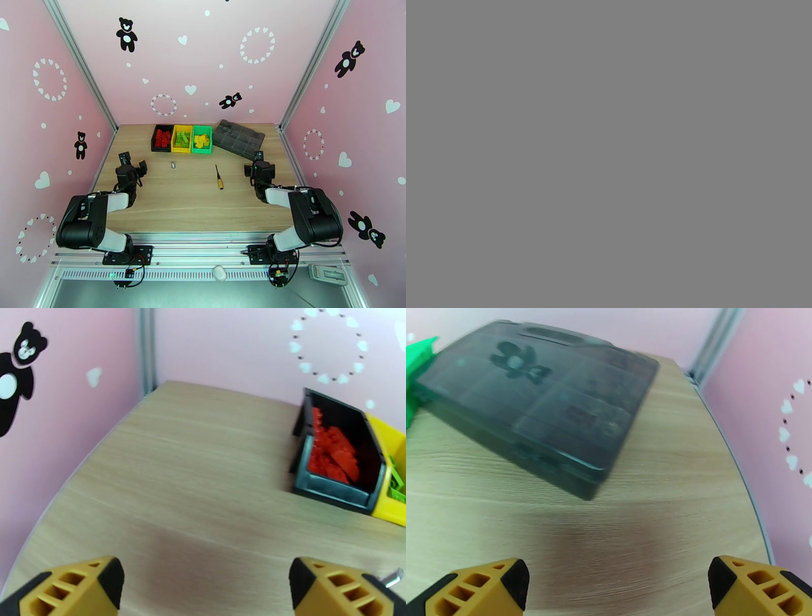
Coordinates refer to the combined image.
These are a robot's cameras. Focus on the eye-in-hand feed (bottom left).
The depth of the black bin near (330,493) is twenty-one centimetres.
Horizontally, the black bin near (330,493) is offset from the gripper to the right.
